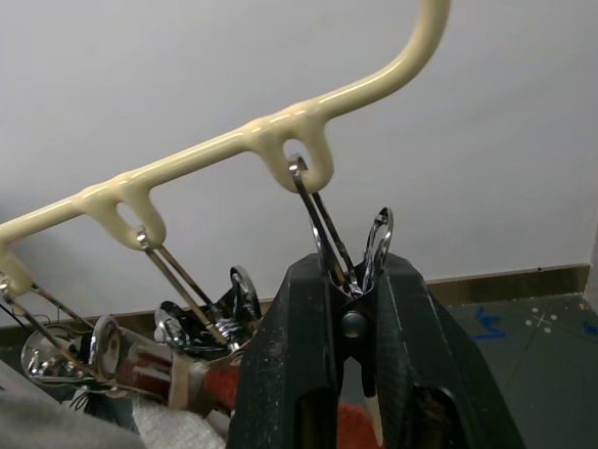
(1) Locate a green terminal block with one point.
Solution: I don't see a green terminal block.
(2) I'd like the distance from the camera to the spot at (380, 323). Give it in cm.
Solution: 8.0 cm, roughly.
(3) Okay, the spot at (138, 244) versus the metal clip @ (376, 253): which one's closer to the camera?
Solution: The metal clip @ (376, 253) is closer.
